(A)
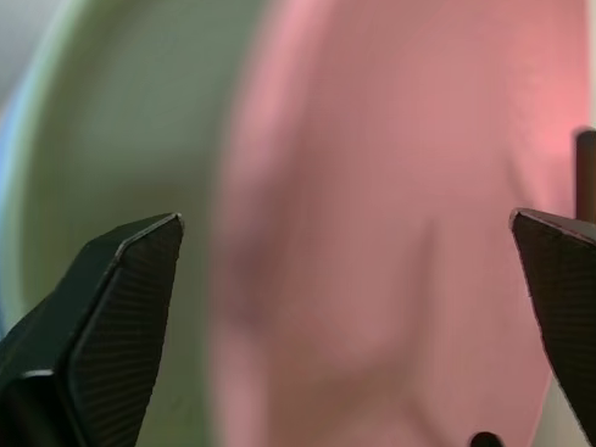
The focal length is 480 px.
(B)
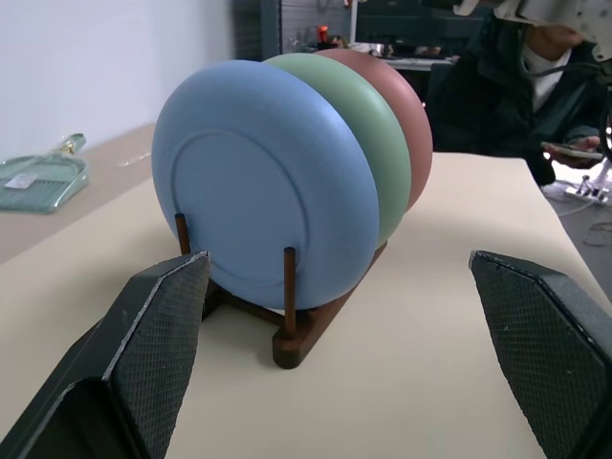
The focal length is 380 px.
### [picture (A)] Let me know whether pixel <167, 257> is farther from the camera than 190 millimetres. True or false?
False.

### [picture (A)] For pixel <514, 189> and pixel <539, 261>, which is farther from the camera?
pixel <514, 189>

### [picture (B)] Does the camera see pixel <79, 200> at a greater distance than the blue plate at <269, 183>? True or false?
True.

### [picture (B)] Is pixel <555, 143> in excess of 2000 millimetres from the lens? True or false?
False.

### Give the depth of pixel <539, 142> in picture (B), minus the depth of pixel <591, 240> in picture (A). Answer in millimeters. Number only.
851

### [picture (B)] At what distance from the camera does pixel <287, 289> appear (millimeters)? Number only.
255

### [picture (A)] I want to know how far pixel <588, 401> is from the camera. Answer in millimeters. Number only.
78

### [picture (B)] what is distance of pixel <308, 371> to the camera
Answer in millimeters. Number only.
268

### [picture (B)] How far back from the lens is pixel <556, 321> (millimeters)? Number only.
68

